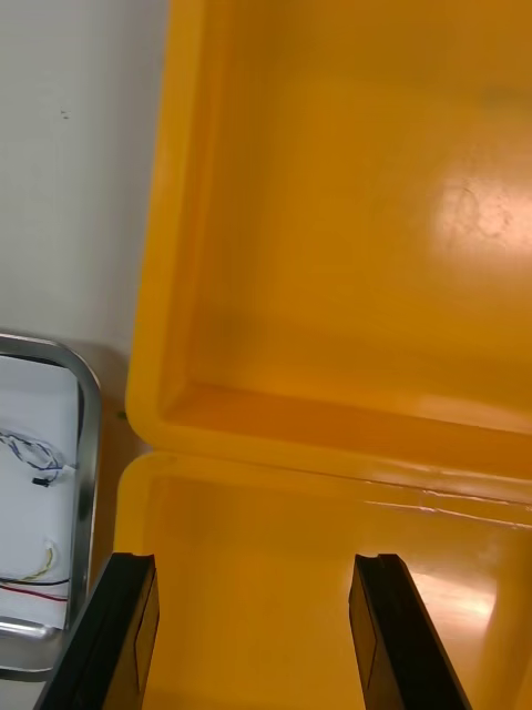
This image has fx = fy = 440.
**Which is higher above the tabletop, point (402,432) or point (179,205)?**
It's point (179,205).

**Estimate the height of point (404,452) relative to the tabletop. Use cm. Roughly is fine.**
It's 6 cm up.

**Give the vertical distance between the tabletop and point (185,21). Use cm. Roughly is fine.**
It's 7 cm up.

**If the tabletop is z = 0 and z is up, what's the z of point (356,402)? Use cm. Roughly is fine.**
Its height is 0 cm.

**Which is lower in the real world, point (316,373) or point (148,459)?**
It's point (316,373).

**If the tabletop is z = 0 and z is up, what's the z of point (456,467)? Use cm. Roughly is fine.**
It's 6 cm up.

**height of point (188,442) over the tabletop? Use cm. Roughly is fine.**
Its height is 7 cm.

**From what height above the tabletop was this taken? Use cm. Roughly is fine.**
The camera is at 29 cm.

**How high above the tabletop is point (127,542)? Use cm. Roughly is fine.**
Its height is 7 cm.

